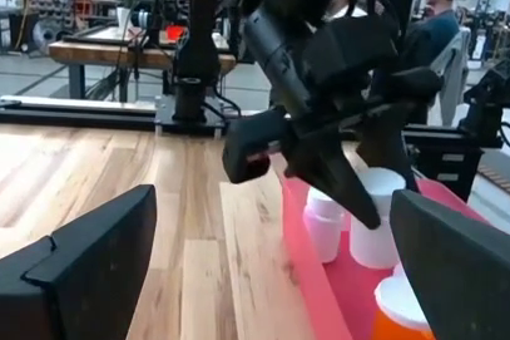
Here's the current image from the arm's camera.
(1) I'm trying to aim at the white cap located at column 397, row 302 — tell me the sideways and up/down shift. In m, please. Digits only. Count right and down as positive.
Solution: [0.093, 0.140]
(2) The white bottle located at column 322, row 216 within 0.12 m of the fingers' ends?
Solution: no
(3) Approach-axis distance from fingertips to the white cap located at column 397, row 302, please. In m, please. Digits only.
Solution: 0.121
